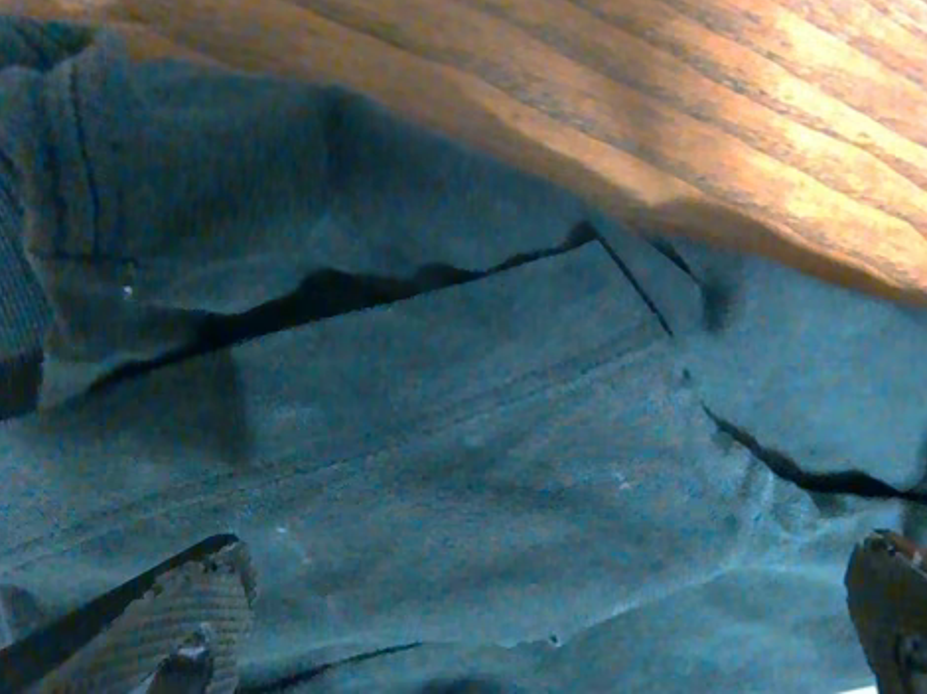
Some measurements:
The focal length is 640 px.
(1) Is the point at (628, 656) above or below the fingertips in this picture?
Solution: below
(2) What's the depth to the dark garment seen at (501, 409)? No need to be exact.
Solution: around 14 cm
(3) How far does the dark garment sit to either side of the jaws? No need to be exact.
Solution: left: 1 cm
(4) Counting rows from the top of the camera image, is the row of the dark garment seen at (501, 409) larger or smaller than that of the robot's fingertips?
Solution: smaller
